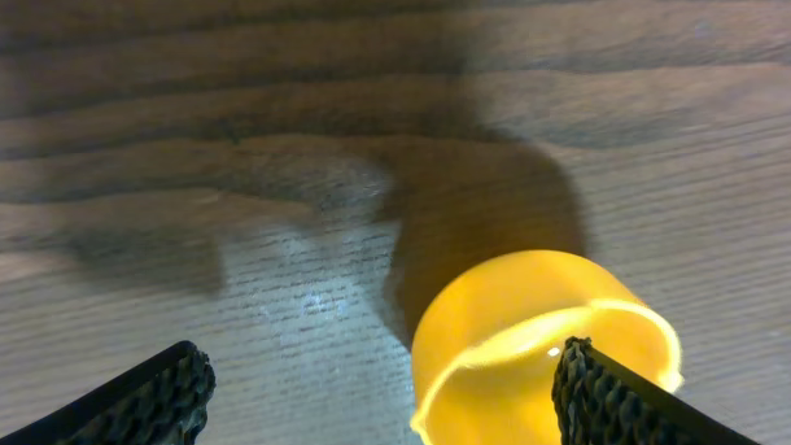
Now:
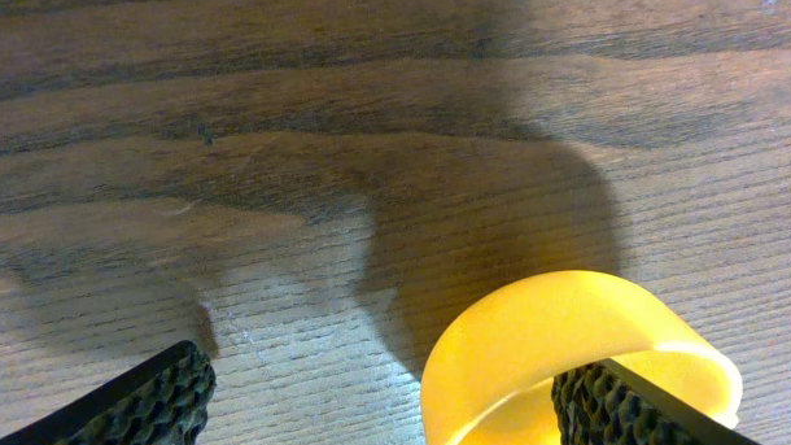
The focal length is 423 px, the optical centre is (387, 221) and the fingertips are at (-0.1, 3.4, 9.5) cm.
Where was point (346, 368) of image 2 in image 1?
[348, 340]
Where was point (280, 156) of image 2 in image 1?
[294, 154]
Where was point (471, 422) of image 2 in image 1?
[449, 370]
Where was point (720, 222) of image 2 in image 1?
[673, 213]
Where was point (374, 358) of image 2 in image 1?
[372, 331]
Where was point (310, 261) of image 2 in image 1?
[318, 243]
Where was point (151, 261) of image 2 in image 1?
[185, 242]
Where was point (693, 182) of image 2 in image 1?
[645, 177]
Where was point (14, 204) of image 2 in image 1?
[78, 193]
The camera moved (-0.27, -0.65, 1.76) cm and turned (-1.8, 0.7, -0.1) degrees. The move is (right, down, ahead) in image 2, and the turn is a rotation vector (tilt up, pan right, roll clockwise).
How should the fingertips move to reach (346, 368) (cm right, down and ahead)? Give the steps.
Same point in image 1: (348, 340)
Lens distortion: small
Corrected for the turn = (348, 340) rotated by (1.8, -0.7, 0.1) degrees = (343, 326)
Shift in y = 326 − 368 = -42 px
Pixels from centre = 326 − 221 = 105 px
Depth = (focal length × move down − pixels from centre × move ahead) / shift = (423 × (-0.65) − 105 × 1.76) / (-42) = (-274.95 − 184.8) / (-42) = -459.75 / (-42) = 10.9 cm
Right of the camera = (x − centre x) × depth / focal length = (346 − 387) × 10.9 / 423 = -1.1 cm
Down from the camera = (y − centre y) × depth / focal length = (368 − 221) × 10.9 / 423 = 3.8 cm
From the fingertips = (right, down, depth) − fingertips = (-1.1, 3.8, 10.9) − (-0.1, 3.4, 9.5) = (-1.0, 0.4, 1.4) cm
Between the fingers? maybe
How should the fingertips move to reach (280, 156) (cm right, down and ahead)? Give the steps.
Same point in image 1: (294, 154)
Lens distortion: small
Corrected for the turn = (294, 154) rotated by (1.8, -0.7, 0.1) degrees = (288, 140)
Shift in y = 140 − 156 = -16 px
Pixels from centre = 140 − 221 = -81 px
Depth = (focal length × move down − pixels from centre × move ahead) / shift = (423 × (-0.65) − (-81) × 1.76) / (-16) = (-274.95 − (-142.56)) / (-16) = -132.39 / (-16) = 8.3 cm
Right of the camera = (x − centre x) × depth / focal length = (280 − 387) × 8.3 / 423 = -2.1 cm
Down from the camera = (y − centre y) × depth / focal length = (156 − 221) × 8.3 / 423 = -1.3 cm
From the fingertips = (right, down, depth) − fingertips = (-2.1, -1.3, 8.3) − (-0.1, 3.4, 9.5) = (-2.0, -4.7, -1.2) cm
Between the fingers? no
